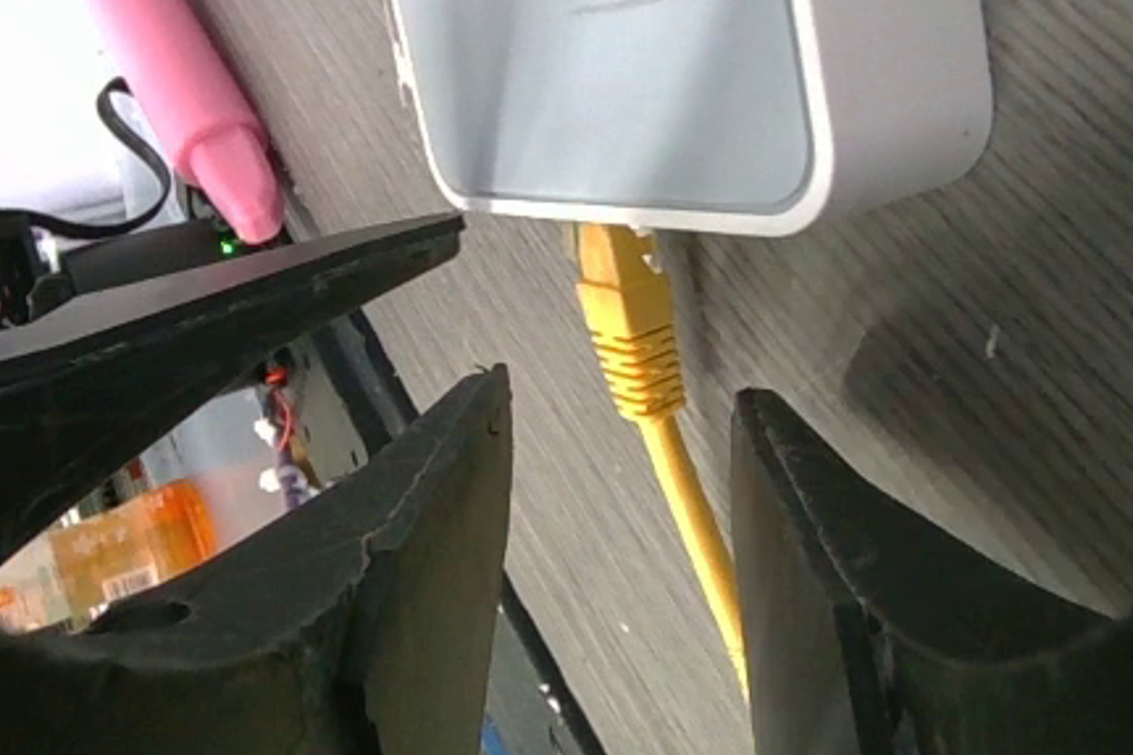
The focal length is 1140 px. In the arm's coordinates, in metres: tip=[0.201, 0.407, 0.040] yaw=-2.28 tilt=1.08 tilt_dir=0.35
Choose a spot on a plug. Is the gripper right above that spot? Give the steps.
Plug: pixel (629, 322)
Where the gripper would land: (763, 352)
Gap right in the picture ≈ -0.014 m
Gap up in the picture ≈ 0.002 m
Picture right, in the arm's axes = (cos(yaw), sin(yaw)) = (cos(-2.28), sin(-2.28)) = (-0.651, -0.759)
Picture up, in the arm's axes = (-sin(yaw), cos(yaw)) = (0.759, -0.651)
Move = gap right × picture right + gap up × picture up = -0.014 × (-0.651, -0.759) + 0.002 × (0.759, -0.651) = (0.011, 0.009) m
Goal = tip + move = (0.201, 0.407) + (0.011, 0.009) = (0.212, 0.416) m
Distance to move = √(0.011² + 0.009²) = 0.014 m
Lined up (within 0.02 m)? 0.014 < 0.02, so yes
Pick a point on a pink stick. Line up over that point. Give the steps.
Pink stick: pixel (143, 6)
Where the gripper would land: (763, 352)
Gap right in the picture ≈ -0.320 m
Gap up in the picture ≈ -0.007 m (measured parallel to the ground, though from here the point appears above the landing spot)
Picture right, in the arm's axes = (cos(yaw), sin(yaw)) = (cos(-2.28), sin(-2.28)) = (-0.651, -0.759)
Picture up, in the arm's axes = (-sin(yaw), cos(yaw)) = (0.759, -0.651)
Move = gap right × picture right + gap up × picture up = -0.320 × (-0.651, -0.759) + (-0.007) × (0.759, -0.651) = (0.203, 0.247) m
Goal = tip + move = (0.201, 0.407) + (0.203, 0.247) = (0.404, 0.654) m
Distance to move = √(0.203² + 0.247²) = 0.320 m
Lined up before the move (within 0.02 m)? 0.320 ≥ 0.02, so no
